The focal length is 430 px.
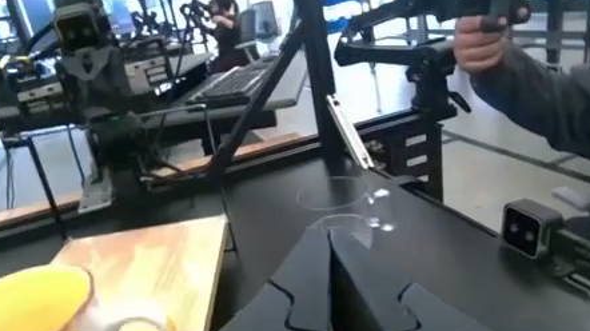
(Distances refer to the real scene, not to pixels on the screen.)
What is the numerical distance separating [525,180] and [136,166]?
2.322 m

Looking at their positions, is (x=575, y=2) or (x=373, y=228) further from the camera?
(x=575, y=2)

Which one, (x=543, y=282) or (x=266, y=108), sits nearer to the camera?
(x=543, y=282)

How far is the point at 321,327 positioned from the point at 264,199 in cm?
59.3

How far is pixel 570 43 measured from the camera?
3.448 metres

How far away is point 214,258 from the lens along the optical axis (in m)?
0.433

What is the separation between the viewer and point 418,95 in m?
0.879

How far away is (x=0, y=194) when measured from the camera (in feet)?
10.330

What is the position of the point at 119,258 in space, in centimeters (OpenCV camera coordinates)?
(-18.9, 10.0, 45.7)

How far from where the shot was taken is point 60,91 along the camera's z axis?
1.631ft

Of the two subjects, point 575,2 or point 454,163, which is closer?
point 454,163

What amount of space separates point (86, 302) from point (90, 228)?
1.575 ft

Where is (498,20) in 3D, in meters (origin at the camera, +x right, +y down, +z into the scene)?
(0.275, -0.196, 0.590)

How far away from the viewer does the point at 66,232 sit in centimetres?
64.5

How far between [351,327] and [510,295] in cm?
35.7

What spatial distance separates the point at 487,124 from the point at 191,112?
2963 mm

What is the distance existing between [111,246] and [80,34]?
256mm

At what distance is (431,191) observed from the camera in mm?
892

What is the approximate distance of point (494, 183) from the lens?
8.077 feet

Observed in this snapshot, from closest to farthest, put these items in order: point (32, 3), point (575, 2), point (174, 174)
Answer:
point (174, 174) < point (32, 3) < point (575, 2)

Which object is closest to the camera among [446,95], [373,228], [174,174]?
[373,228]

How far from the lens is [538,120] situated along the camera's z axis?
0.715 metres

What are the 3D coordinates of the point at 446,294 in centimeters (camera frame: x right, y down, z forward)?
(13.7, 11.7, 39.1)
